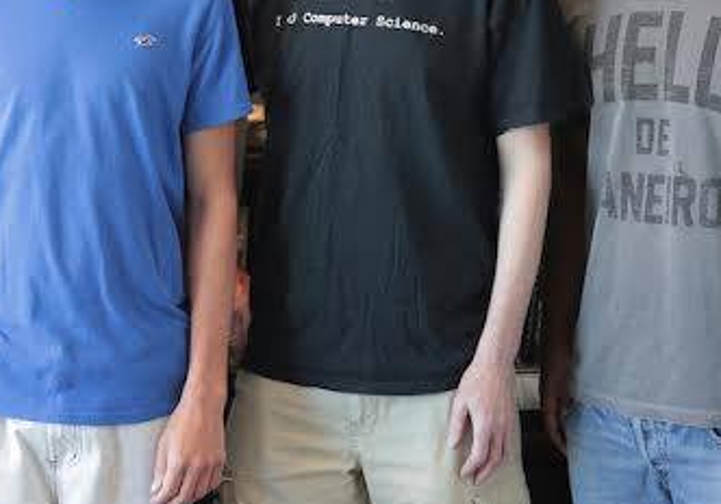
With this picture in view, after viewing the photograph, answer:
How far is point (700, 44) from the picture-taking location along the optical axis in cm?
207

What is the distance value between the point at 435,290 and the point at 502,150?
203mm

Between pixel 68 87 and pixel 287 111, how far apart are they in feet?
1.01

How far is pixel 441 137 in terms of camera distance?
2039mm

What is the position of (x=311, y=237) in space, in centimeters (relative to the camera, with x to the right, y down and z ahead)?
(-6, -2, 207)

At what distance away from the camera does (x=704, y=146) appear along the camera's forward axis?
206 cm

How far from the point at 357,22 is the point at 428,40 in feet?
0.31

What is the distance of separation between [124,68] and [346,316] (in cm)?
44

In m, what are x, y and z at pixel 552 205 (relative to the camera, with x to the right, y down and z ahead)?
(0.28, -0.07, 2.29)

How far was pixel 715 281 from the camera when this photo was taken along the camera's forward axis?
2072 mm

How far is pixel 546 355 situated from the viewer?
2.30 metres

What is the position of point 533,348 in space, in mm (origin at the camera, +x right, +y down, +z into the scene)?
(287, 161, 2671)

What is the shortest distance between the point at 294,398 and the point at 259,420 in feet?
0.20

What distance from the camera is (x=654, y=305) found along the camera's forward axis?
210 centimetres

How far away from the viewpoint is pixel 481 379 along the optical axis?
2.05 m

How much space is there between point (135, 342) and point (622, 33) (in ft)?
2.53

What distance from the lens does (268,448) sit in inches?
83.1

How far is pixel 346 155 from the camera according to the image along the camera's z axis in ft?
6.71
